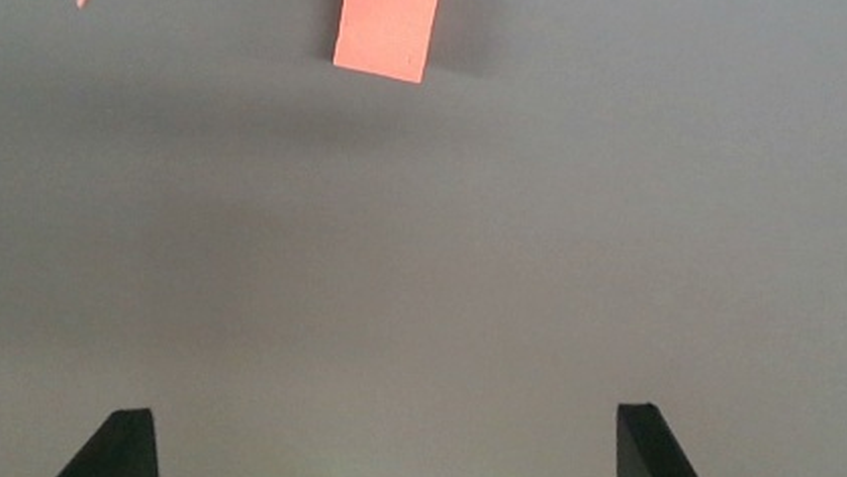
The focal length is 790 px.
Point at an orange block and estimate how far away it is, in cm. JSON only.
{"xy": [387, 17], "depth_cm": 50.8}
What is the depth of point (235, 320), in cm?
65.2
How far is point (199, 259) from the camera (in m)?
0.64
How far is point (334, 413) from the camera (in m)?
0.68
